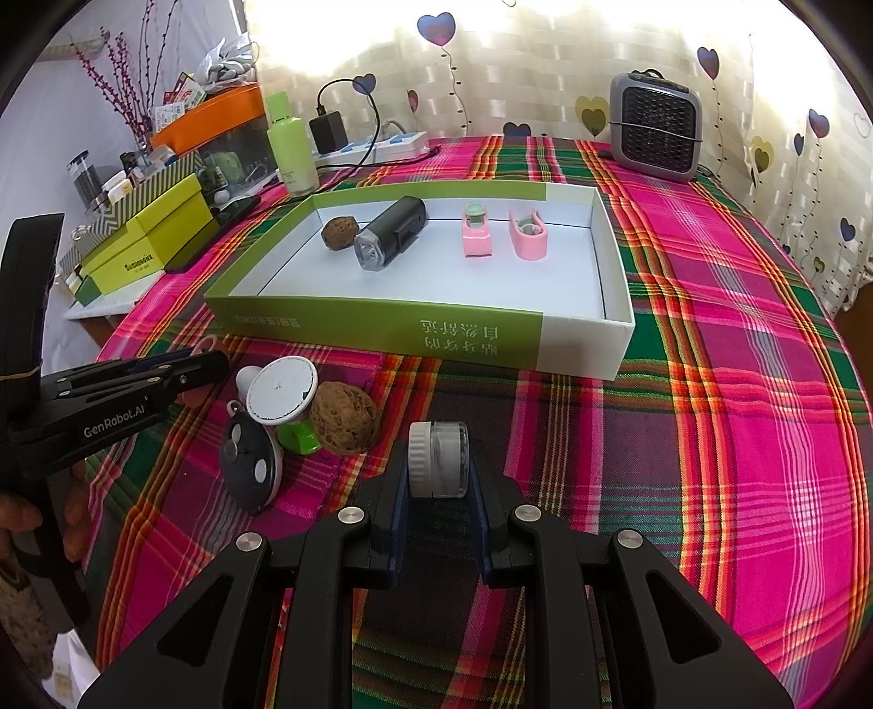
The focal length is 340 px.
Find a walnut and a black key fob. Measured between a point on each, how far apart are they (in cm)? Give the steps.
Walnut: pixel (344, 418), depth ≈ 11.8 cm
Black key fob: pixel (249, 469), depth ≈ 12.1 cm
Offset across the image ≈ 5.1 cm
Depth offset = 12.1 - 11.8 = 0.3 cm
Straight-line distance = √(offset across the image² + depth offset²) = √(5.1² + 0.3²) = 5.1 cm
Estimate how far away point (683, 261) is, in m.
0.186
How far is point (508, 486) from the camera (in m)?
0.093
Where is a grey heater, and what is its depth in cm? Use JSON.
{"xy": [655, 128], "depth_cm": 24.8}
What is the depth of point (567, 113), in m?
0.412
